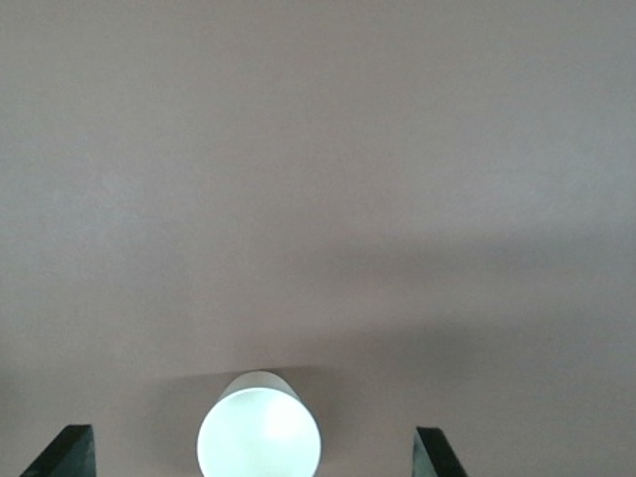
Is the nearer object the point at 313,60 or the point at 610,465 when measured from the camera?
the point at 313,60

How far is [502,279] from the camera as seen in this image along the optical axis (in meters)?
0.436

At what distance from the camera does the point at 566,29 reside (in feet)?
1.443

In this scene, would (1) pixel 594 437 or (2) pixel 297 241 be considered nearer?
(2) pixel 297 241

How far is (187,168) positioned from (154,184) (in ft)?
0.092

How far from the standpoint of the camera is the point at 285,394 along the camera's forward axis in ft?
1.093

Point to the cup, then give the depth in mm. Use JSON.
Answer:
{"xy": [258, 438], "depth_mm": 330}

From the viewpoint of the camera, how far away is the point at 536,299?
44.0 centimetres

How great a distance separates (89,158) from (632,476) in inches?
19.80

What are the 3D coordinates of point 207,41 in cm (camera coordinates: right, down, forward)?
(-8.4, -14.9, 40.6)

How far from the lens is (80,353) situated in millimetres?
398

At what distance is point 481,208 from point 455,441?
18.7 cm

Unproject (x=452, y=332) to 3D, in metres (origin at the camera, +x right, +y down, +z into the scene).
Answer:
(0.106, 0.075, 0.432)

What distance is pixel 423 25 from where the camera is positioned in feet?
1.397

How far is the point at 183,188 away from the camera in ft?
1.331

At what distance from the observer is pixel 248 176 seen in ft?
1.349

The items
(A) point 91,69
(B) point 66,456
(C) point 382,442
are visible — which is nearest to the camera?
(B) point 66,456

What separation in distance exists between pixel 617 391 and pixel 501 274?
13.8 centimetres
